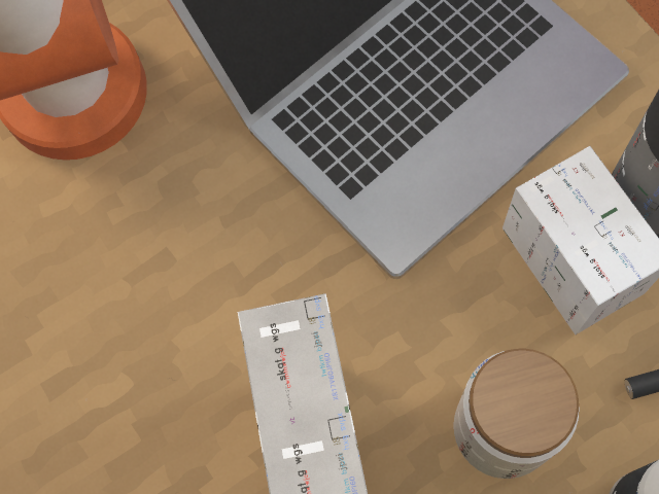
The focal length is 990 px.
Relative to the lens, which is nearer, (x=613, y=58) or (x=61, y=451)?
(x=61, y=451)

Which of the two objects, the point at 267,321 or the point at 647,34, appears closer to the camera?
the point at 267,321

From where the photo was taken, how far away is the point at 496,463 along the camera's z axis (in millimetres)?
747

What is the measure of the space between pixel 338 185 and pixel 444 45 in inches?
6.92

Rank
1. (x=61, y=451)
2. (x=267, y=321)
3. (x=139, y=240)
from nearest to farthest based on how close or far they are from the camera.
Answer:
(x=267, y=321), (x=61, y=451), (x=139, y=240)

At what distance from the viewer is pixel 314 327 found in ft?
2.109

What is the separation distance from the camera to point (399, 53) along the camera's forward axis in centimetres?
94.7

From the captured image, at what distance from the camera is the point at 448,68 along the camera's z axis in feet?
3.083

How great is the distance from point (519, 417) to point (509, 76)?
363mm

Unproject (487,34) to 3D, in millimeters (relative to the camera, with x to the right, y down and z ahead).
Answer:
(152, -205, 949)

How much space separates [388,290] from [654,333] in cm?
23.4

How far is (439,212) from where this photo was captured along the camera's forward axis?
0.893m

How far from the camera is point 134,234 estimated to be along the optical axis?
91.5cm

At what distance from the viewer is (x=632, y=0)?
2.005 m

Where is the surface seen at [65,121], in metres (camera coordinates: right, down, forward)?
(-0.245, -0.116, 0.917)

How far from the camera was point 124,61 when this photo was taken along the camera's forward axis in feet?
3.065

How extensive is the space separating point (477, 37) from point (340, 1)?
0.137 m
